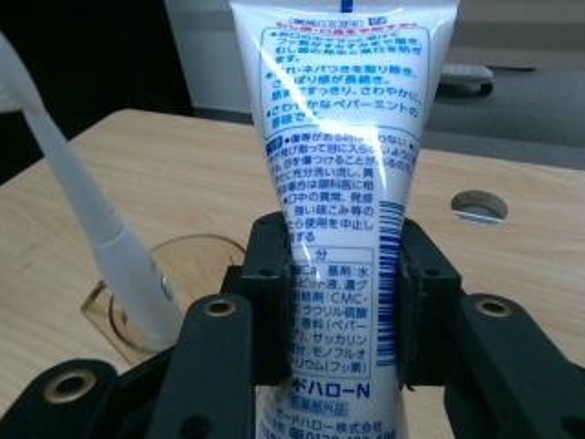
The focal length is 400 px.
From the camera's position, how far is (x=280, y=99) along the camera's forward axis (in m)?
0.091

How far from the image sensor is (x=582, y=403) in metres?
0.049

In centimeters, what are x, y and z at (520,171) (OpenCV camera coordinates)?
(22.8, -4.9, 39.4)

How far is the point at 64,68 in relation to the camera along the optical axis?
1.170m

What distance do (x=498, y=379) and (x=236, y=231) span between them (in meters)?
0.338

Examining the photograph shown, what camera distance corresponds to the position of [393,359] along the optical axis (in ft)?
0.271

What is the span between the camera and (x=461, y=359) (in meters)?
0.070

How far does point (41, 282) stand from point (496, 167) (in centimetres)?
45.7

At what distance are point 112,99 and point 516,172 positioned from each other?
130.7cm

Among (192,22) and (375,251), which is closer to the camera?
(375,251)

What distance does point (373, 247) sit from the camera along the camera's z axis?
0.277ft

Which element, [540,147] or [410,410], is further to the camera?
[540,147]

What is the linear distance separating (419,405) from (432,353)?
19.4 cm

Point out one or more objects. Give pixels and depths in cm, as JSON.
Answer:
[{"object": "toothbrush", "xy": [66, 172], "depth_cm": 14.2}, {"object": "tube", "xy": [340, 183], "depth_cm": 8.6}]

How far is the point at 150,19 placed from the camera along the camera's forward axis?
1388mm

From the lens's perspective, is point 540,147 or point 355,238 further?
point 540,147

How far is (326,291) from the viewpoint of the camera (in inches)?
3.30

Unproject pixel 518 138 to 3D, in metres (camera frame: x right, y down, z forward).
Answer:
(0.814, -0.294, 1.416)
